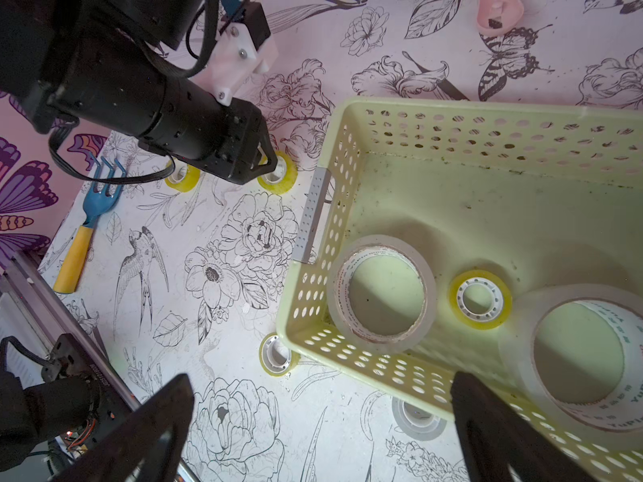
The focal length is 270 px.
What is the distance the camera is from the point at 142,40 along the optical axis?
0.148m

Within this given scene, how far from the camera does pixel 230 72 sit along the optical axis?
19.9 cm

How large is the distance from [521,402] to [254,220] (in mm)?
320

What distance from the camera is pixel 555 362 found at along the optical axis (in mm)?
229

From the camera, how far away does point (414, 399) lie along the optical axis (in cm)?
18.7

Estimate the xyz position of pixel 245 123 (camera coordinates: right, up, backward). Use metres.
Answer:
(-0.061, 0.088, -0.218)

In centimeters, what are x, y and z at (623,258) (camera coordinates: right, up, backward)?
(25.2, -1.3, -22.5)

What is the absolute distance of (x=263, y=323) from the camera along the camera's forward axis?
1.066 ft

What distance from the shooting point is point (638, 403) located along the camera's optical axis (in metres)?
0.191

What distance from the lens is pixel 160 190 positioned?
1.359 ft

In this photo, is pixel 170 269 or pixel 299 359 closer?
pixel 299 359

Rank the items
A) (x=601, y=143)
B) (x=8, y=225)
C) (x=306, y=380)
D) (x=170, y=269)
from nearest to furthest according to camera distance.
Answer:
(x=601, y=143)
(x=306, y=380)
(x=170, y=269)
(x=8, y=225)

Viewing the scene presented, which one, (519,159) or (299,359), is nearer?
(519,159)

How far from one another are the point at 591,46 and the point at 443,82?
133 mm

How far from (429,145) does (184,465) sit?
437 millimetres

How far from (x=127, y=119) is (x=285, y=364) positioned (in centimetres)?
24.7

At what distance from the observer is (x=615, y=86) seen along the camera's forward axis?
0.810 feet
